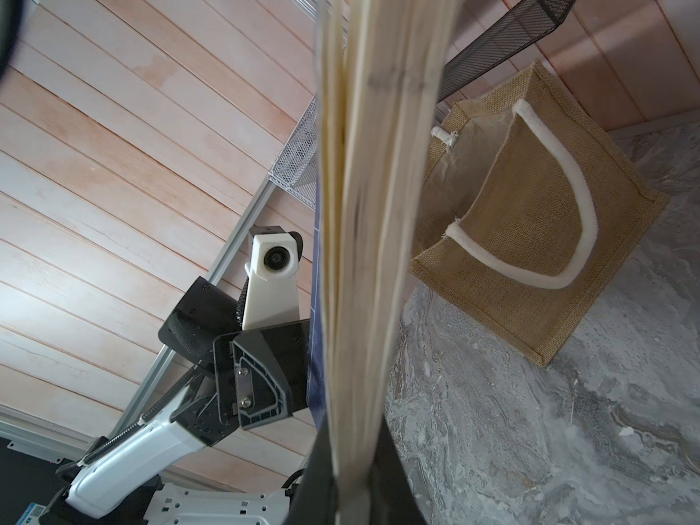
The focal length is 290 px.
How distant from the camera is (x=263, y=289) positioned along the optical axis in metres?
0.219

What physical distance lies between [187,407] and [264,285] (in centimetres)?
18.5

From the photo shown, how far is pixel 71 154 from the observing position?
61.2 centimetres

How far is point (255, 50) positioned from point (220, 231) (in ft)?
1.265

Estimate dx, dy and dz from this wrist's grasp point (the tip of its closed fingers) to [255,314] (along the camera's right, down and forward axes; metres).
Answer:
(-0.073, -0.014, 0.126)

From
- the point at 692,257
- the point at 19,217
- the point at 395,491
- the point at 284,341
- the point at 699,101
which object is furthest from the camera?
the point at 19,217

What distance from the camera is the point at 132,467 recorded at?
34.3 cm

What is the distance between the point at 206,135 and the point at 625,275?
0.778m

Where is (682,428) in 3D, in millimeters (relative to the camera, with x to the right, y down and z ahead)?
(299, 138, 259)

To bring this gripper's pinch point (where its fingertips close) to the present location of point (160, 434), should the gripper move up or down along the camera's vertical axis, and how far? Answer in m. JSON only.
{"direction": "down", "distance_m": 0.125}

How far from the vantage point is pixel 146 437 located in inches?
13.04

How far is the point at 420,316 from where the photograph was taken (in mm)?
689

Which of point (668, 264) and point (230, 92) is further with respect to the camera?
point (230, 92)

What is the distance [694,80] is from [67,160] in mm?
1057

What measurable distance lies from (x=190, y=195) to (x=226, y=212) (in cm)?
8.2

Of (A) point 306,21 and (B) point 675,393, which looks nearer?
(B) point 675,393

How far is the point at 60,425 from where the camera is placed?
67.3cm

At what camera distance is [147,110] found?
62.9 centimetres

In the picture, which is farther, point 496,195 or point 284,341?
point 496,195

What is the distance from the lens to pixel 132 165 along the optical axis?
63.7 centimetres

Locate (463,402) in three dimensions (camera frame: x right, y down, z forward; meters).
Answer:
(0.183, 0.209, 0.470)

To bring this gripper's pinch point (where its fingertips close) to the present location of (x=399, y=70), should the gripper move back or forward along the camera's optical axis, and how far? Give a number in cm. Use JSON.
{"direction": "back", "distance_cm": 4.4}

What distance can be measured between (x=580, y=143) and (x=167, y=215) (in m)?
0.751

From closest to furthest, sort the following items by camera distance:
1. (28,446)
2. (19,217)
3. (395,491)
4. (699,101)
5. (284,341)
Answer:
1. (395,491)
2. (284,341)
3. (699,101)
4. (19,217)
5. (28,446)

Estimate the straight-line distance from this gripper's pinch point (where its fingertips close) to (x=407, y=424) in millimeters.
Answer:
527

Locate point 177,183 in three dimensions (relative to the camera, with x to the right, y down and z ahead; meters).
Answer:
(-0.381, -0.163, 0.659)

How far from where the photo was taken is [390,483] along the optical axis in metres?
0.065
